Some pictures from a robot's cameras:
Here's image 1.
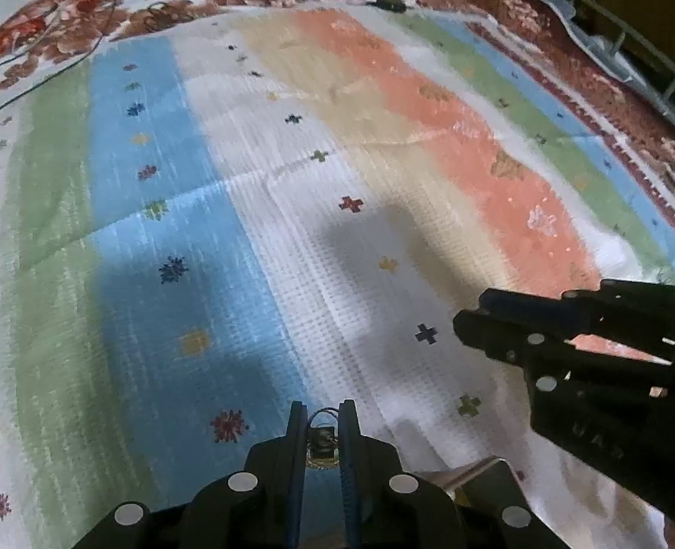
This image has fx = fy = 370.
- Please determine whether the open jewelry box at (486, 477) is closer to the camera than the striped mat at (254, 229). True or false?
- true
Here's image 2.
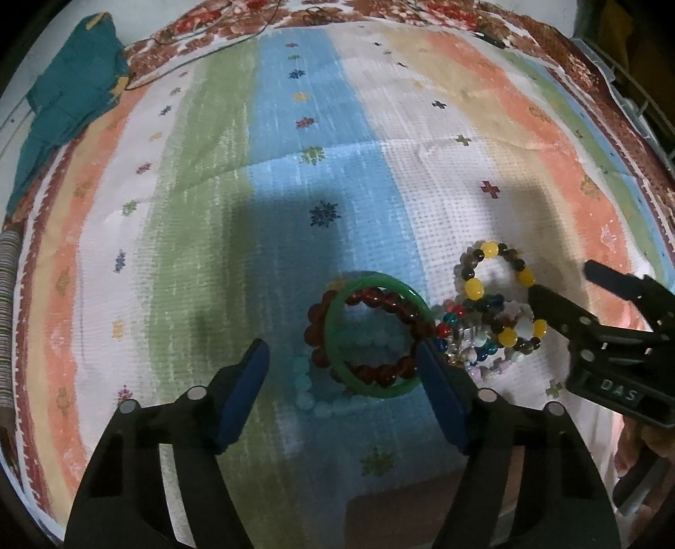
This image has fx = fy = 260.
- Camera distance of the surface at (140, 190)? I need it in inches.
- Roughly 7.6 inches from the viewpoint.
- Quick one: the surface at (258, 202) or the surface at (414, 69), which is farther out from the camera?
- The surface at (414, 69) is further.
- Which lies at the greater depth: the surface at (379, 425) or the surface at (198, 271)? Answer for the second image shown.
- The surface at (198, 271), by depth.
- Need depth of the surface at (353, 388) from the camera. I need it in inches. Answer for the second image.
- Estimated at 5.1 inches.
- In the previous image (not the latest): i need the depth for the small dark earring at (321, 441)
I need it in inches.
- Looks like 4.3 inches.
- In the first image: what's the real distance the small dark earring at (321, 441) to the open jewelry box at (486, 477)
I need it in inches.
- Approximately 3.7 inches.
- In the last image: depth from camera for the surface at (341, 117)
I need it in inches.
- About 8.6 inches.
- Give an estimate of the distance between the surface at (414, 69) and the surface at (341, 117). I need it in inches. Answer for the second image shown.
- About 6.5 inches, straight-line.
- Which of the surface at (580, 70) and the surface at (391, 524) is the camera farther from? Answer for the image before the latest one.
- That's the surface at (580, 70).
